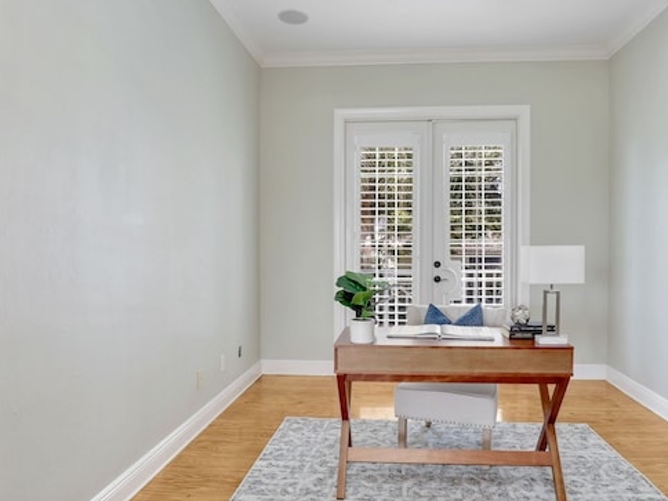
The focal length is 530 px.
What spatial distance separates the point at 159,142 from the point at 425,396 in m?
1.98

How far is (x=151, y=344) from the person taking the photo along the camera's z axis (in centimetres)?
282

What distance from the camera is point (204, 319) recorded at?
3.59m

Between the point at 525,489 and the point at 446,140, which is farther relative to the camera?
the point at 446,140

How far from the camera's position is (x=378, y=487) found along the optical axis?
262 cm

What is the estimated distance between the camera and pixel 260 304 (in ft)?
16.4

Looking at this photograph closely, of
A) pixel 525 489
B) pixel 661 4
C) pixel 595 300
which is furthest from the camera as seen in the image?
pixel 595 300

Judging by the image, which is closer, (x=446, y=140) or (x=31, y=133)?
(x=31, y=133)

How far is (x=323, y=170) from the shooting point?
493 centimetres

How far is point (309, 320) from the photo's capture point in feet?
16.4

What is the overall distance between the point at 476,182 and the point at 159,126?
9.81 ft

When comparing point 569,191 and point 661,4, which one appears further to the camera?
point 569,191

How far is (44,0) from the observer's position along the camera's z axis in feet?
6.32

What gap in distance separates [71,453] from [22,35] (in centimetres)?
157

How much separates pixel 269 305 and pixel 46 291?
10.2 feet

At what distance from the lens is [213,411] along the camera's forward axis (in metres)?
3.72

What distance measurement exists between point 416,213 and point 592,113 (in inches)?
71.6

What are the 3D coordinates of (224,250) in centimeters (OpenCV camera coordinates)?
(-82, 0, 399)

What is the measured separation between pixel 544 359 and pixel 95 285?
78.9 inches

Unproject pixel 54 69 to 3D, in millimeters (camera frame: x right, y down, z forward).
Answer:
(-1048, -681, 1993)

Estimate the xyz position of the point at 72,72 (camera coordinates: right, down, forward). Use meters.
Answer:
(-1.04, -0.71, 2.10)

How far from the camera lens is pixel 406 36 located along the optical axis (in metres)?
4.38

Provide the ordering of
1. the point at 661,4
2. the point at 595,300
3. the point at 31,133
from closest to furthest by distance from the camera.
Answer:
the point at 31,133, the point at 661,4, the point at 595,300
